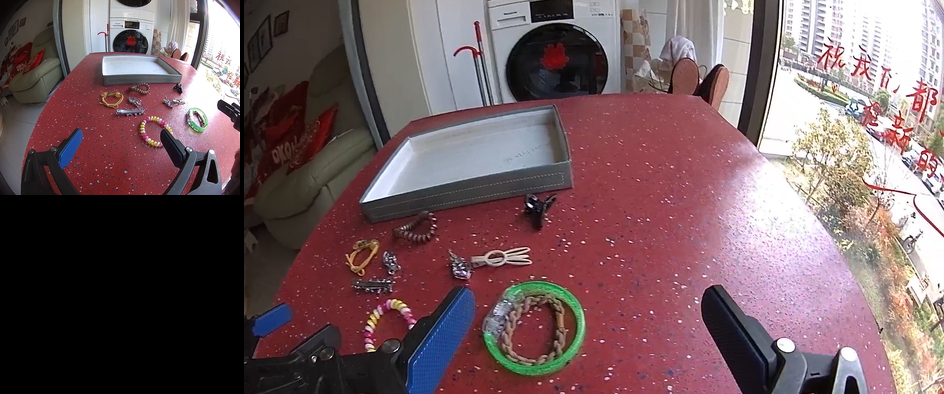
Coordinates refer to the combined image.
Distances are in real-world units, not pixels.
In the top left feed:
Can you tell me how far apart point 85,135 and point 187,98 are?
1.010 ft

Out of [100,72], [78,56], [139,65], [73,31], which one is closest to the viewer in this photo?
[100,72]

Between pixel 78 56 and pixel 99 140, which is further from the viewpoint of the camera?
pixel 78 56

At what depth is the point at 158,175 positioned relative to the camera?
108 millimetres

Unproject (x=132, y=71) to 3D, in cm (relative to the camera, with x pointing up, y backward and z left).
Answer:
(11.6, -33.5, -4.4)

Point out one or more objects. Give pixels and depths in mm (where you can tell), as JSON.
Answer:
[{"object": "yellow cord bracelet", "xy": [111, 99]}, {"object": "grey tray", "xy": [139, 79], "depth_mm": 275}, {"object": "small silver clip", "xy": [134, 101], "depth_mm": 221}, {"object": "red table", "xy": [90, 150], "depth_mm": 142}, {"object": "long silver barrette", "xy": [130, 112], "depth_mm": 196}, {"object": "pink-and-yellow coil bracelet", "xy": [153, 130]}]

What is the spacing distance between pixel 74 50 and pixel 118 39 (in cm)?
58.2

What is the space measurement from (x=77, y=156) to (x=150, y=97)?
0.219 metres

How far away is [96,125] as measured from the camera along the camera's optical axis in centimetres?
17.9

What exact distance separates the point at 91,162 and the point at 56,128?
115mm

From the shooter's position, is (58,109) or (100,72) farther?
(100,72)

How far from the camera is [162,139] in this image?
3.89 inches

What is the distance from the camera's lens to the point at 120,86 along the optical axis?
0.898ft

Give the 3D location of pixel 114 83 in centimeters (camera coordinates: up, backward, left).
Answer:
(5.5, -27.3, 2.1)

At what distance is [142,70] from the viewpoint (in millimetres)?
351

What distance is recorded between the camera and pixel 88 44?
943 millimetres

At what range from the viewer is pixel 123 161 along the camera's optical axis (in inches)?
5.08

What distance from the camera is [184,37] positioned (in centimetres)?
74.6
